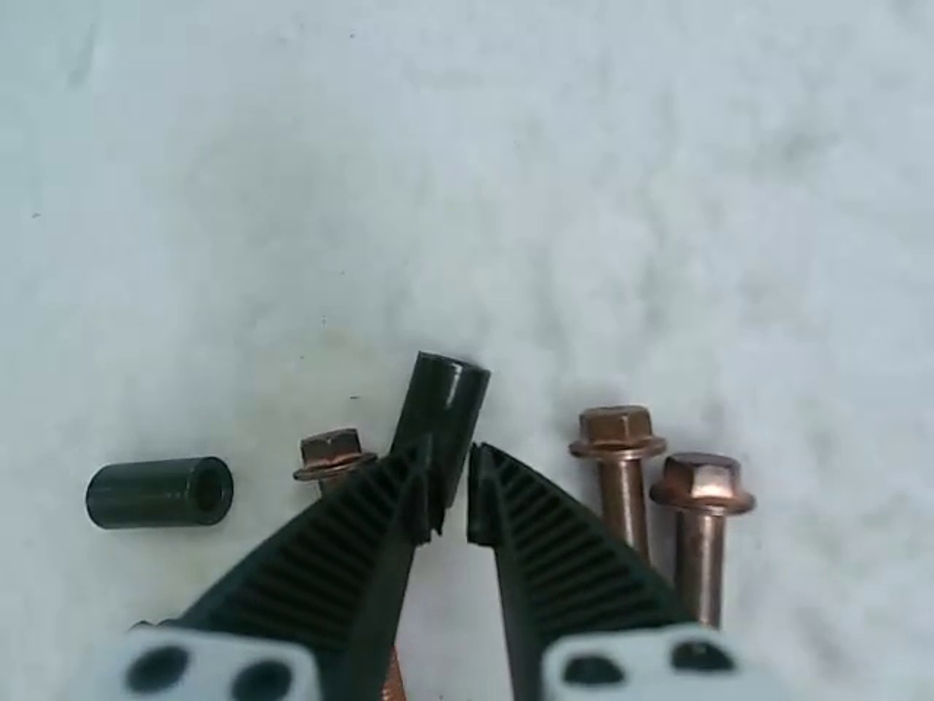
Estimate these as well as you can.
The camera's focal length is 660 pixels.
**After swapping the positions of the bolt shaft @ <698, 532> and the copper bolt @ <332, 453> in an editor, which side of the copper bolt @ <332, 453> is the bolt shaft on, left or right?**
left

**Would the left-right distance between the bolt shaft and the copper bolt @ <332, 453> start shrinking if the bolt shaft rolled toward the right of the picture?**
no

